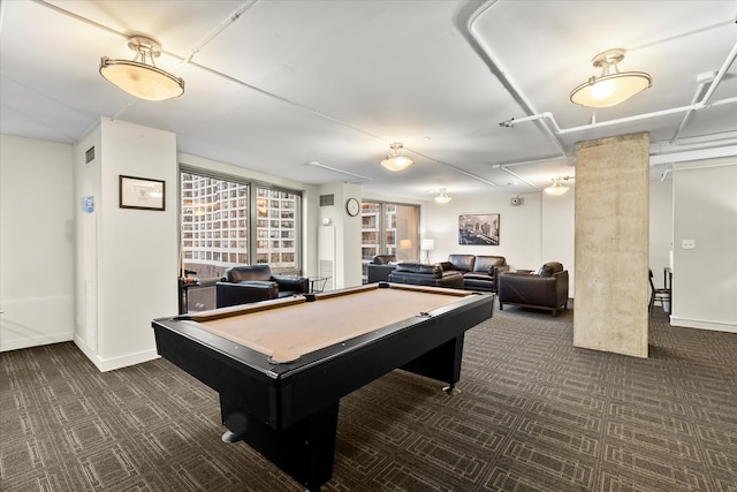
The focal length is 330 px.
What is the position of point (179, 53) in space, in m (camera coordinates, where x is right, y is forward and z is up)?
(-1.26, 2.18, 1.27)

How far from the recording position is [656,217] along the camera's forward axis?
688cm

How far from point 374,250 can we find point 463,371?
6131mm

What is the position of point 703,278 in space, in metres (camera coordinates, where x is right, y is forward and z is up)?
(4.84, 4.77, -0.47)

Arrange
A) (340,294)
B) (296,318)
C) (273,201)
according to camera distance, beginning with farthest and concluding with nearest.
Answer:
(273,201), (340,294), (296,318)

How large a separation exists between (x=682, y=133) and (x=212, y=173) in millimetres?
6302

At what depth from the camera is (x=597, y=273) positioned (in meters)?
3.90

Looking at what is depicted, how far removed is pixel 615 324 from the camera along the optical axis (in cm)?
381

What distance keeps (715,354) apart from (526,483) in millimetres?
3660

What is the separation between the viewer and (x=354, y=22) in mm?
1862

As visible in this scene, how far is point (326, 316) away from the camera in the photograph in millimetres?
2352

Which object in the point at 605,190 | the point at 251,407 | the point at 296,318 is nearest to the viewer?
the point at 251,407

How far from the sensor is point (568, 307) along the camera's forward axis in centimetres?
654

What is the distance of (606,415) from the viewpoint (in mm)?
2463

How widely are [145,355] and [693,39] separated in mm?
5299

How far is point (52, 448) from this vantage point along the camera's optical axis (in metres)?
2.08

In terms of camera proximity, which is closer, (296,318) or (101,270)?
(296,318)

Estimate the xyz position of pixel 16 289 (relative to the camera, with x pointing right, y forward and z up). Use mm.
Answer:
(-4201, 3930, -523)

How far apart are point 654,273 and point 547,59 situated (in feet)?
23.1

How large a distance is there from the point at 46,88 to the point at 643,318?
6.08 m

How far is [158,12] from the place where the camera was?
1773mm

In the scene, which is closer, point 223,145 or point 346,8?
point 346,8

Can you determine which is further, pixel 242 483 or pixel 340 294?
pixel 340 294
